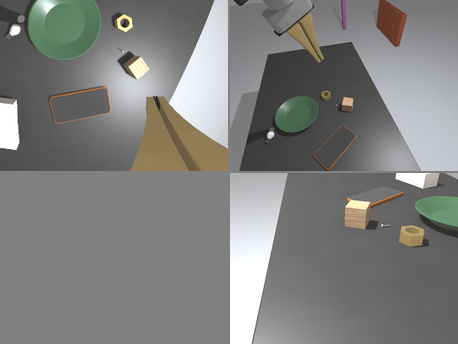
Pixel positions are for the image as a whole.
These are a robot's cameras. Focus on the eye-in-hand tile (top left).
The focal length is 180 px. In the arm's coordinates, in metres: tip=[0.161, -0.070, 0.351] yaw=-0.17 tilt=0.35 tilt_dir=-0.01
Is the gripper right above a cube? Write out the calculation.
Cube: at (136, 67)
Spot straight below the gripper: (99, 67)
Offset right in the image ≈ 0.083 m
Offset up in the image ≈ 0.003 m
Image right, in the arm's axes = (cos(yaw), sin(yaw)) = (cos(-0.17), sin(-0.17)) = (0.986, -0.169)
Image up, in the arm's axes = (-sin(yaw), cos(yaw)) = (0.169, 0.986)
Move = offset right × image right + offset up × image up = 0.083 × (0.986, -0.169) + 0.003 × (0.169, 0.986) = (0.082, -0.011) m
Goal = tip + move = (0.161, -0.070) + (0.082, -0.011) = (0.243, -0.081) m
Distance to move = √(0.082² + (-0.011)²) = 0.083 m
Lined up (within 0.02 m)? 0.083 ≥ 0.02, so no
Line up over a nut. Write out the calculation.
Nut: at (127, 20)
Spot straight below the gripper: (99, 67)
Offset right in the image ≈ 0.069 m
Offset up in the image ≈ 0.117 m
Image right, in the arm's axes = (cos(yaw), sin(yaw)) = (cos(-0.17), sin(-0.17)) = (0.986, -0.169)
Image up, in the arm's axes = (-sin(yaw), cos(yaw)) = (0.169, 0.986)
Move = offset right × image right + offset up × image up = 0.069 × (0.986, -0.169) + 0.117 × (0.169, 0.986) = (0.088, 0.104) m
Goal = tip + move = (0.161, -0.070) + (0.088, 0.104) = (0.249, 0.034) m
Distance to move = √(0.088² + 0.104²) = 0.136 m
Lined up before the move (within 0.02 m)? 0.136 ≥ 0.02, so no
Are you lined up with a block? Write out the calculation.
Block: at (5, 123)
Spot straight below the gripper: (99, 67)
Offset right in the image ≈ -0.244 m
Offset up in the image ≈ -0.114 m
Image right, in the arm's axes = (cos(yaw), sin(yaw)) = (cos(-0.17), sin(-0.17)) = (0.986, -0.169)
Image up, in the arm's axes = (-sin(yaw), cos(yaw)) = (0.169, 0.986)
Move = offset right × image right + offset up × image up = -0.244 × (0.986, -0.169) + (-0.114) × (0.169, 0.986) = (-0.260, -0.071) m
Goal = tip + move = (0.161, -0.070) + (-0.260, -0.071) = (-0.099, -0.141) m
Distance to move = √((-0.260)² + (-0.071)²) = 0.270 m
Lined up (within 0.02 m)? 0.270 ≥ 0.02, so no
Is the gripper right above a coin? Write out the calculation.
Coin: at (21, 19)
Spot straight below the gripper: (99, 67)
Offset right in the image ≈ -0.194 m
Offset up in the image ≈ 0.124 m
Image right, in the arm's axes = (cos(yaw), sin(yaw)) = (cos(-0.17), sin(-0.17)) = (0.986, -0.169)
Image up, in the arm's axes = (-sin(yaw), cos(yaw)) = (0.169, 0.986)
Move = offset right × image right + offset up × image up = -0.194 × (0.986, -0.169) + 0.124 × (0.169, 0.986) = (-0.170, 0.155) m
Goal = tip + move = (0.161, -0.070) + (-0.170, 0.155) = (-0.009, 0.085) m
Distance to move = √((-0.170)² + 0.155²) = 0.230 m
Lined up (within 0.02 m)? 0.230 ≥ 0.02, so no
